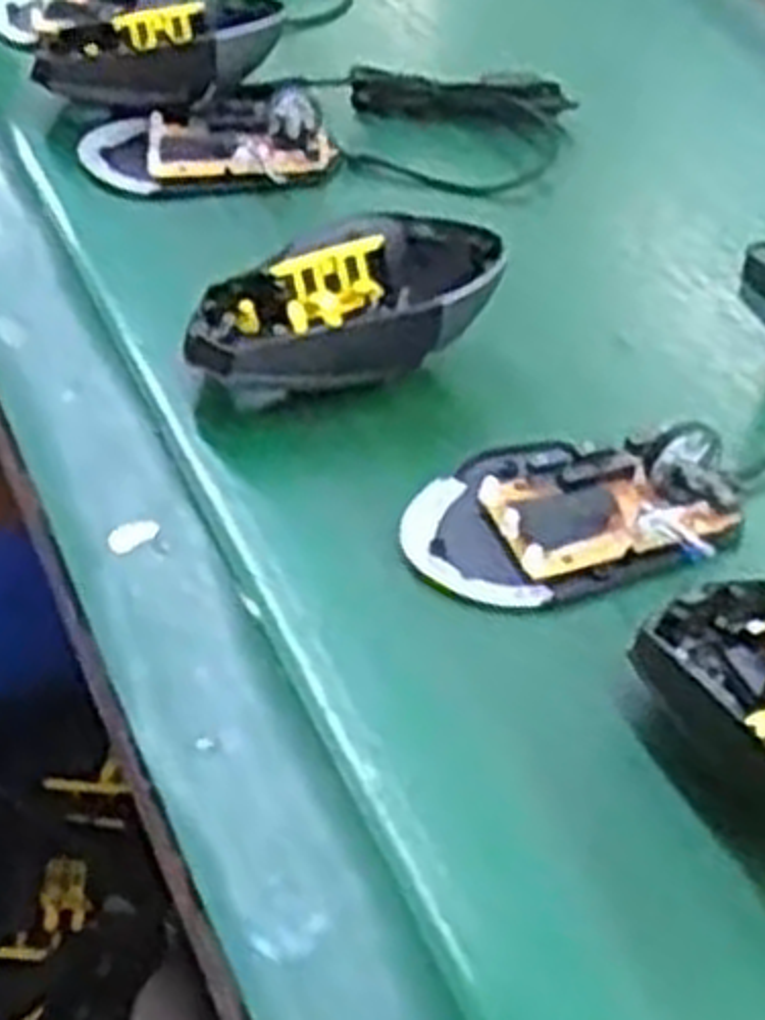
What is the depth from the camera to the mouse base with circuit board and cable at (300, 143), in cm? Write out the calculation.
Opposite edges: (82, 134), (563, 130)
True size across the view: about 21.4 cm
Size in pixels = sqrt((563 - 82)^2 + (134 - 130)^2) = 481 px
Focal length: about 1580 px
Distance from the camera = focal length * true size / size in pixels = 1580 * 21.4 / 481 = 70.3 cm
